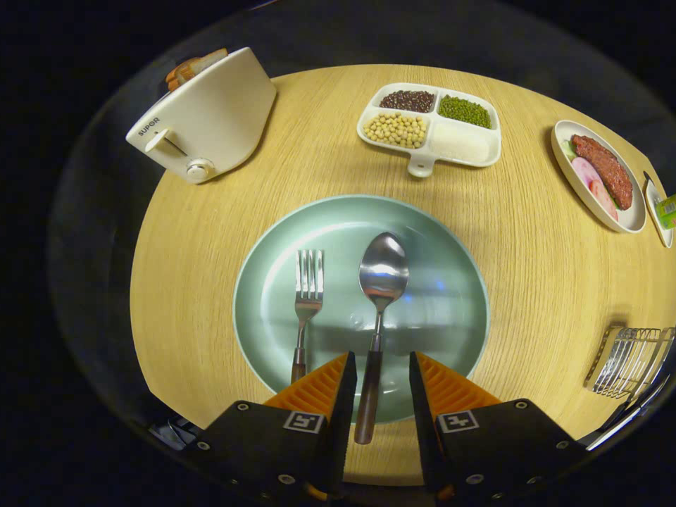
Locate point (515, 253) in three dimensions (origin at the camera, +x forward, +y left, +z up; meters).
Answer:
(0.168, -0.162, 0.001)

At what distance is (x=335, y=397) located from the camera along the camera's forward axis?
88 mm

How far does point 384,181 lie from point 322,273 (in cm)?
11.9

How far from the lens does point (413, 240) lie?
181 millimetres

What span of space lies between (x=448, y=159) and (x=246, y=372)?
331mm

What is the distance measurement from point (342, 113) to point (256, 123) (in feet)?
0.379

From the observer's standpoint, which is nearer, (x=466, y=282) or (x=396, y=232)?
(x=466, y=282)

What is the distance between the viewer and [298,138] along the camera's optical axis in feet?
0.856

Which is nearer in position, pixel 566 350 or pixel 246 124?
pixel 566 350

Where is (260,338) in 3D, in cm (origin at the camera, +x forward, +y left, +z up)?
(19.4, 7.5, -8.8)

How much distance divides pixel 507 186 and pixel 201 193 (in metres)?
0.389

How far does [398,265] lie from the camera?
0.177 m

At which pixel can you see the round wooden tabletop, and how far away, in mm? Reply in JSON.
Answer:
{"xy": [533, 232], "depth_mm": 166}

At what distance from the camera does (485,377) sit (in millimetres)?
149

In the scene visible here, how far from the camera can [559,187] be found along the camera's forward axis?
0.164 metres

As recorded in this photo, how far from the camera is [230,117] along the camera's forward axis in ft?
0.635

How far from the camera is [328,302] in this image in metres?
0.195
